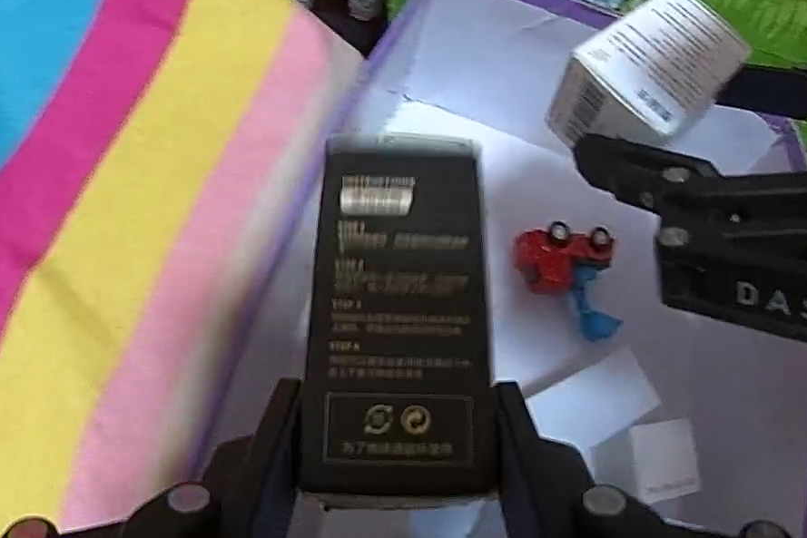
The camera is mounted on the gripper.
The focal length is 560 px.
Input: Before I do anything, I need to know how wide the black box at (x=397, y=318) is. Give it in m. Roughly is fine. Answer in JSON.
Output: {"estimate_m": 0.04}
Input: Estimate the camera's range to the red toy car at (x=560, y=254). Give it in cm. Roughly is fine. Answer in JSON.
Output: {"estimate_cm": 27}
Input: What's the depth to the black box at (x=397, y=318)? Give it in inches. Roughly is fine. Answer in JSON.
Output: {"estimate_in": 4}
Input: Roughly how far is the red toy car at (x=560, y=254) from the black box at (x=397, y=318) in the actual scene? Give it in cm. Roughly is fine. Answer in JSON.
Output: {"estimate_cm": 19}
